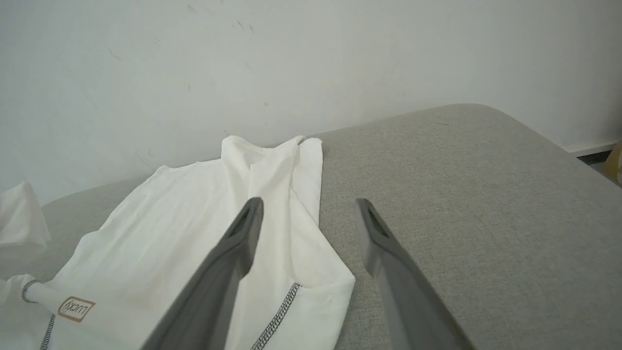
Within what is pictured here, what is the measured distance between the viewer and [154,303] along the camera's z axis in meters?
0.25

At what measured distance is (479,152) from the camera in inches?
12.69

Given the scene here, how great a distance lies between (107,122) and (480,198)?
0.80 m

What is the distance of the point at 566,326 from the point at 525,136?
0.28m

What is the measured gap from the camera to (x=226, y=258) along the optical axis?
77 millimetres

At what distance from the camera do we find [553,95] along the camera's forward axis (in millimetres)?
579

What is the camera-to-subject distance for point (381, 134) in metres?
0.42

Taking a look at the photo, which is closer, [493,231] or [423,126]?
[493,231]

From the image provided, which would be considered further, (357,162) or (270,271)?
(357,162)

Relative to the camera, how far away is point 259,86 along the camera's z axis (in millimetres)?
551

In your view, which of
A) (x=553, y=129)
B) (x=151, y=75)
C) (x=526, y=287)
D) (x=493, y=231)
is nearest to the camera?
(x=526, y=287)

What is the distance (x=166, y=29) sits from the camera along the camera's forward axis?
0.47 metres

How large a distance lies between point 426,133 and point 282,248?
0.30m

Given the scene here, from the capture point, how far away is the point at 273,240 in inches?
10.29

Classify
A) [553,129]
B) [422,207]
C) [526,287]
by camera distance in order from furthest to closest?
[553,129] → [422,207] → [526,287]

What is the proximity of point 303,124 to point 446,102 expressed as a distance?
1.170ft

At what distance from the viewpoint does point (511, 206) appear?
0.24 metres

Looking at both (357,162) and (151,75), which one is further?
(151,75)

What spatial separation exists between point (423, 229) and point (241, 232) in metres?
0.21

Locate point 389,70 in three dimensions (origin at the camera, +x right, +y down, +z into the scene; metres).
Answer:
(0.180, -0.234, 0.535)

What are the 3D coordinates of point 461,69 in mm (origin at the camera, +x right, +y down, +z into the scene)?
(347, -239, 537)

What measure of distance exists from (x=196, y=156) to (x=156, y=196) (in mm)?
282

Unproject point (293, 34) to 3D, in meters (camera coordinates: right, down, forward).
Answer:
(-0.032, -0.283, 0.481)
